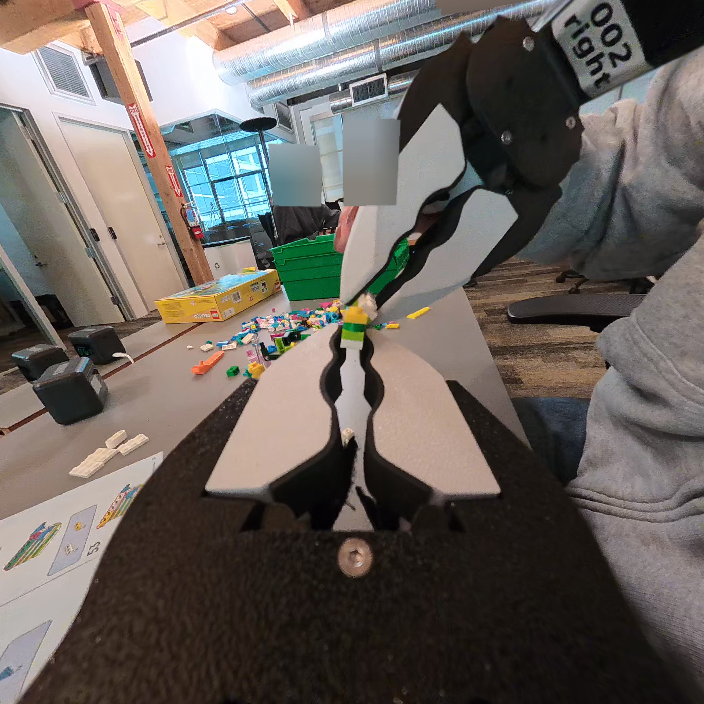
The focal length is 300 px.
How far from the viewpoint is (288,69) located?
4366mm

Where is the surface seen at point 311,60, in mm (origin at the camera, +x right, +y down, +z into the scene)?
(-591, -4212, 4271)

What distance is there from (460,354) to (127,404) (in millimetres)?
435

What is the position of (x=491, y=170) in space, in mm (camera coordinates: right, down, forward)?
(70, -91, 147)

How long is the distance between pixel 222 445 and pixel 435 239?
12.7 centimetres

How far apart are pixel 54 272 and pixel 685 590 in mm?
5703

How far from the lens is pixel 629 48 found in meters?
0.116

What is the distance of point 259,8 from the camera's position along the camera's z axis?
371.7 centimetres

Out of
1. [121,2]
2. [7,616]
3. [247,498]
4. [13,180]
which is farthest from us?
[13,180]

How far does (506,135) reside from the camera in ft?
0.444

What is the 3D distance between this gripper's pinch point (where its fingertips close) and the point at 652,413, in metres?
0.182

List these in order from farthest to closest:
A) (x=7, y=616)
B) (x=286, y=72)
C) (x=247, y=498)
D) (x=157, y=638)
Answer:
1. (x=286, y=72)
2. (x=7, y=616)
3. (x=247, y=498)
4. (x=157, y=638)

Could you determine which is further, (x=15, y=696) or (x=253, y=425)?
(x=15, y=696)

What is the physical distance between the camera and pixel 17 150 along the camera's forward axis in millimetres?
3268

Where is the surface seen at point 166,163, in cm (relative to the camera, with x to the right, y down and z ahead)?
(-199.4, -202.5, 317.7)

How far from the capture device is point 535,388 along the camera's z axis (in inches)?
55.11

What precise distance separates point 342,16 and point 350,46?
0.996 feet

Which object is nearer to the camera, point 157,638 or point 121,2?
point 157,638

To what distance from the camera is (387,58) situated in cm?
416.4

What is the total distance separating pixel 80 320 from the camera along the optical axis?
4.222m

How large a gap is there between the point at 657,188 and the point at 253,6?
5.612 m

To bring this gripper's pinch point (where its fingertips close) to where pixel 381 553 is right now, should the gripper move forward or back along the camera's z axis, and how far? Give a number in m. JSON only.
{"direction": "back", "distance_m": 0.094}

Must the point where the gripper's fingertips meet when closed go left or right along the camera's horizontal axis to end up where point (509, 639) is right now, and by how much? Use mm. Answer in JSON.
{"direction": "right", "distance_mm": 21}

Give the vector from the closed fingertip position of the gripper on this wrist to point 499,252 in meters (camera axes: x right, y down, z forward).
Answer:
(0.072, -0.039, 0.002)

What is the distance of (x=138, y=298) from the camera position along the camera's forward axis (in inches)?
164.45

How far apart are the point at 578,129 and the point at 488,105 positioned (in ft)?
0.182

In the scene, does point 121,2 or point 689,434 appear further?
point 121,2
